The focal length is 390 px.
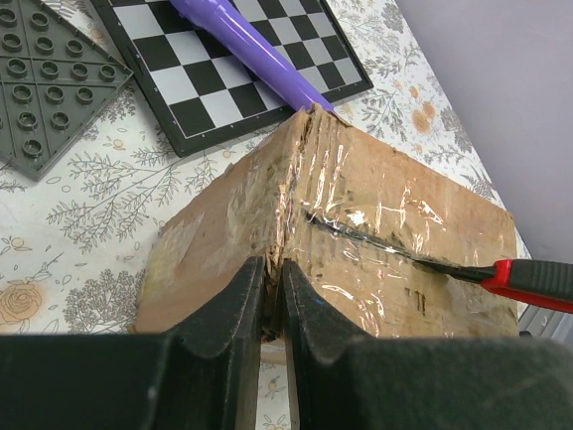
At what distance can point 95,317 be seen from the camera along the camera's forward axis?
11.64 inches

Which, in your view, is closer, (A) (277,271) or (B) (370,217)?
(A) (277,271)

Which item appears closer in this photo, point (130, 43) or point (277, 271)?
point (277, 271)

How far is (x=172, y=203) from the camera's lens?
14.10 inches

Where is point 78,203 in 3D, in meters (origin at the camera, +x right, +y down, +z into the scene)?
(-0.170, -0.010, 0.313)

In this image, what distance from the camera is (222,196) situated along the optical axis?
0.212 metres

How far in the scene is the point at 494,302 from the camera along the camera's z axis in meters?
0.213

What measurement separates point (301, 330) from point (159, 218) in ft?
0.954

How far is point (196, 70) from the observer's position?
38.9 cm

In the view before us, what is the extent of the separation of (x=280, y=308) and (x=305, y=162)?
0.063 metres

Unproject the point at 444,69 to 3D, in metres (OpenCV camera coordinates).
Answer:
(0.286, -0.265, 0.712)

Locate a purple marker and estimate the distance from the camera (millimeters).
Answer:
(245,38), 393 millimeters

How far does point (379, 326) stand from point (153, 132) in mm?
290

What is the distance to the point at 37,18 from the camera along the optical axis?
1.048ft

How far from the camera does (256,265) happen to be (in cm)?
13.3

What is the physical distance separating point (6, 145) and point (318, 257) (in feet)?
0.862

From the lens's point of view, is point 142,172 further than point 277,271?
Yes

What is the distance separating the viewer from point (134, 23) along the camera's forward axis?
36.7 centimetres
